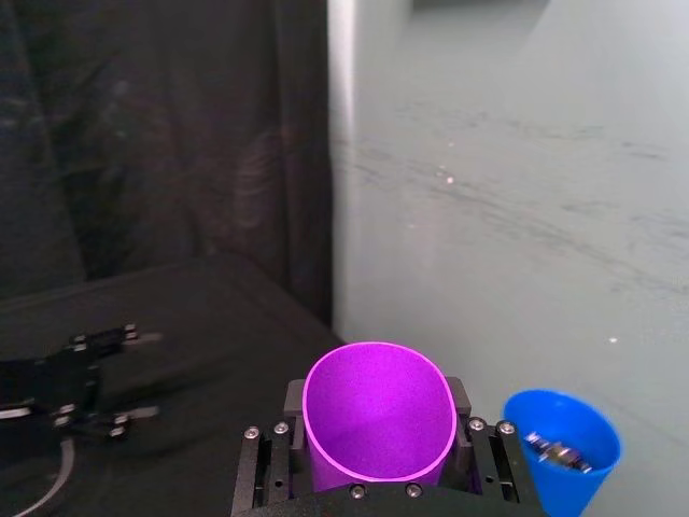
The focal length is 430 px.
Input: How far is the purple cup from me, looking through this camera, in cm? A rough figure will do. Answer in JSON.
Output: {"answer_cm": 17}
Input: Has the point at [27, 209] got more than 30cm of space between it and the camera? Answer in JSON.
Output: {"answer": true}
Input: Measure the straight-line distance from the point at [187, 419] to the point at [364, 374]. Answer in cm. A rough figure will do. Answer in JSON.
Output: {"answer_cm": 38}
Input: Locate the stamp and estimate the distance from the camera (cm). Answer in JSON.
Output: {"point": null, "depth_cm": null}
